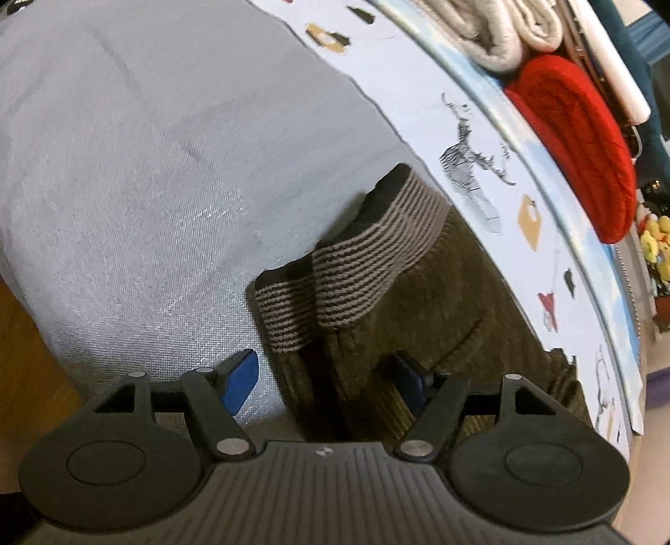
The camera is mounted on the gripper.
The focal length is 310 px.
point (499, 163) depth ... 42.8 centimetres.
point (315, 228) z-depth ... 21.1 centimetres.
point (588, 313) distance from viewpoint ... 50.4 centimetres.
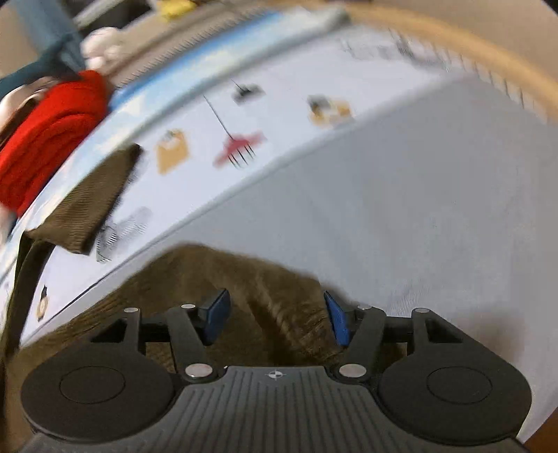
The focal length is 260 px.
point (296, 124) depth ... 31.9 centimetres.
point (457, 104) z-depth ... 24.9 centimetres.
point (142, 108) distance from viewpoint ... 58.2 centimetres.
